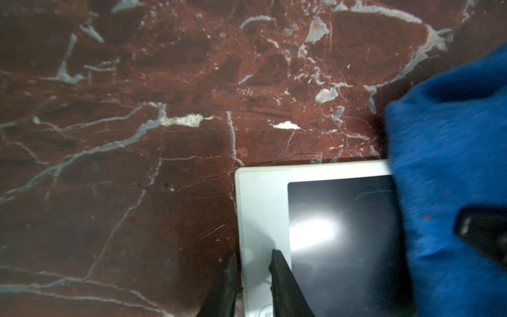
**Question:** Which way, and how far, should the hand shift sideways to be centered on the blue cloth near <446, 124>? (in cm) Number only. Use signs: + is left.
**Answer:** -8.7

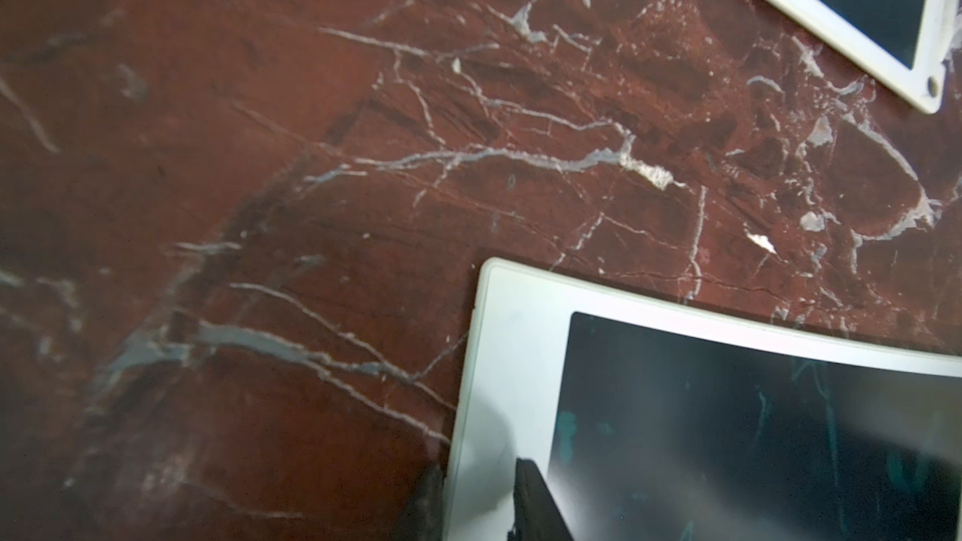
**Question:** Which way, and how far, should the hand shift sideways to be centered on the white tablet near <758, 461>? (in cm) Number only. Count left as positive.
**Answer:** -9.5

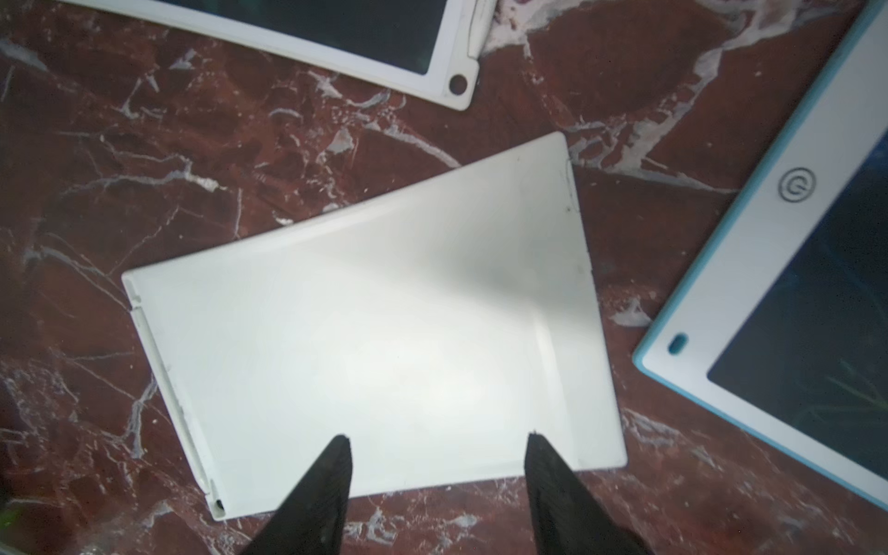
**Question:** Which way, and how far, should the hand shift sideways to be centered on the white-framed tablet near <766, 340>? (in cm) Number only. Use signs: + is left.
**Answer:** -14.5

